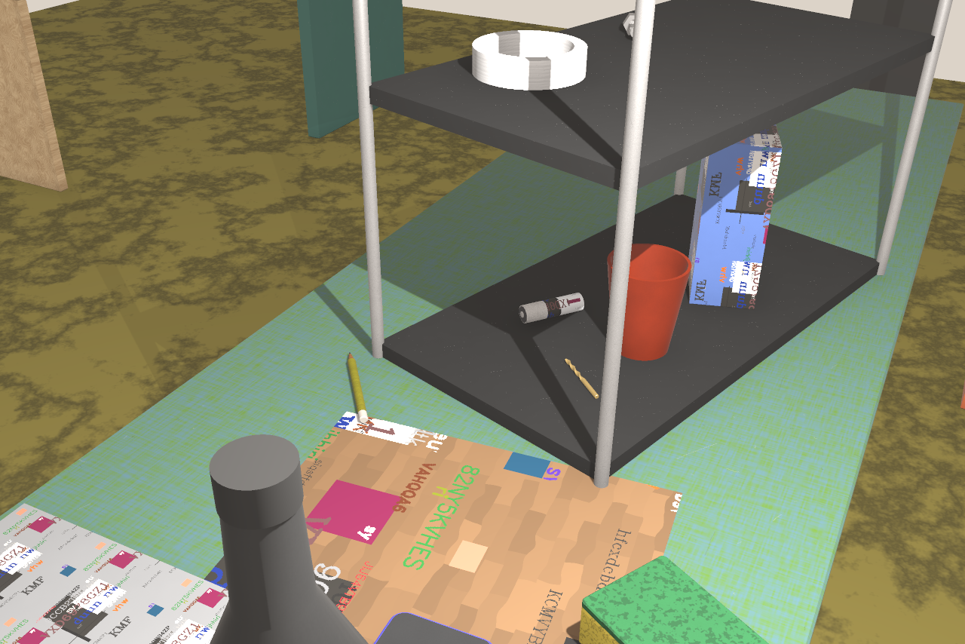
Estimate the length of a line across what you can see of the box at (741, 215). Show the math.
Actual size ≈ 7.1 cm
Edges: (695, 209), (769, 219)
Size in the image = sqrt((769 - 695)^2 + (219 - 209)^2) = 75 px
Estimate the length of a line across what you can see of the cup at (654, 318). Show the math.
Actual size ≈ 10.8 cm
Edges: (651, 360), (662, 245)
Size in the image = sqrt((662 - 651)^2 + (360 - 245)^2) = 116 px
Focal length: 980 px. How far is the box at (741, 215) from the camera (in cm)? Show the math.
Depth = focal length * actual size / size in the image = 980 * 7.1 / 75 = 92.8 cm
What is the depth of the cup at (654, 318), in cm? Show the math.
Depth = focal length * actual size / size in the image = 980 * 10.8 / 116 = 91.2 cm
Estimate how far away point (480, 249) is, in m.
1.144
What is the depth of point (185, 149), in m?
3.649
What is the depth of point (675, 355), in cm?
92.1
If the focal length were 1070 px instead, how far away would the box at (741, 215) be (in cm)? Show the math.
Depth = focal length * actual size / size in the image = 1070 * 7.1 / 75 = 101.3 cm
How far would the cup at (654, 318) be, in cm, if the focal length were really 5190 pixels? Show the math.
Depth = focal length * actual size / size in the image = 5190 * 10.8 / 116 = 483.2 cm
